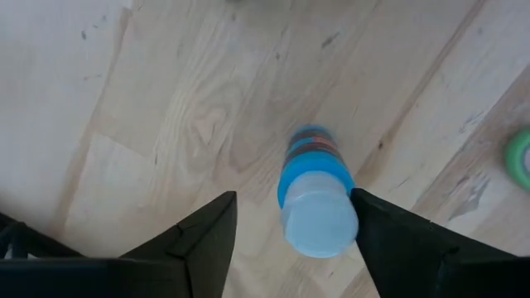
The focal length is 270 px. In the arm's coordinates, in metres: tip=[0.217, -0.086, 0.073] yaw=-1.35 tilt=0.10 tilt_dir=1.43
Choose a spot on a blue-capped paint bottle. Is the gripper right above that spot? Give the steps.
Blue-capped paint bottle: pixel (315, 194)
Where the gripper would land: (291, 200)
Error right in the image ≈ 0.009 m
Error up in the image ≈ 0.007 m
Image right, in the arm's axes = (cos(yaw), sin(yaw)) = (cos(-1.35), sin(-1.35)) = (0.219, -0.976)
Image up, in the arm's axes = (-sin(yaw), cos(yaw)) = (0.976, 0.219)
Move = error right × image right + error up × image up = 0.009 × (0.219, -0.976) + 0.007 × (0.976, 0.219) = (0.009, -0.007) m
New position = tip + move = (0.217, -0.086) + (0.009, -0.007) = (0.226, -0.093) m
Length of the move = √(0.009² + (-0.007)²) = 0.011 m
Lined up (within 0.02 m)? 0.011 < 0.02, so yes
